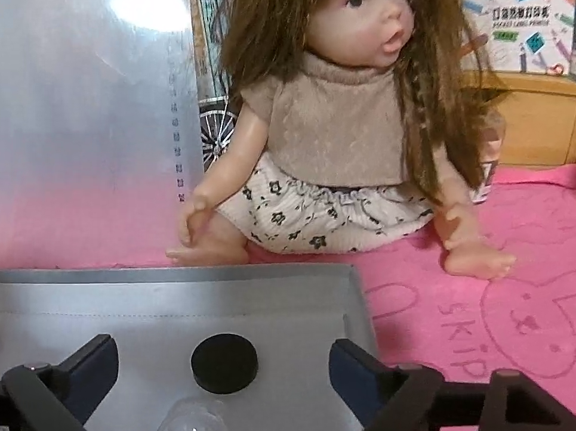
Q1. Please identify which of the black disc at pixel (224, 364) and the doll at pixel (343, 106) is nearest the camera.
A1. The nearer one is the black disc.

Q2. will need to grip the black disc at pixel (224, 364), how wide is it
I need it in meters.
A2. Somewhere near 0.033m.

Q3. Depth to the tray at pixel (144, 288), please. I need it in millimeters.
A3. Roughly 244mm from the viewpoint.

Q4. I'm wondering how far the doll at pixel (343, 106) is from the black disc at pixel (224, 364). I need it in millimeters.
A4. Just about 161mm.

